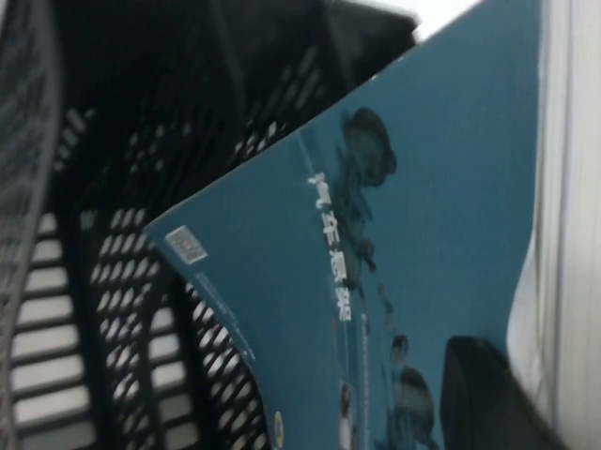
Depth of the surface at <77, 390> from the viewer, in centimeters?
~43.5 cm.
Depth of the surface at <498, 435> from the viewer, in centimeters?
~7.7 cm.
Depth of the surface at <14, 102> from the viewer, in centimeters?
~26.1 cm.
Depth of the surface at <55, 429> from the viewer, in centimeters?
~41.4 cm.
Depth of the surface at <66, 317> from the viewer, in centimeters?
~45.6 cm.
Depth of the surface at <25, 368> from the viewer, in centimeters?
~42.4 cm.
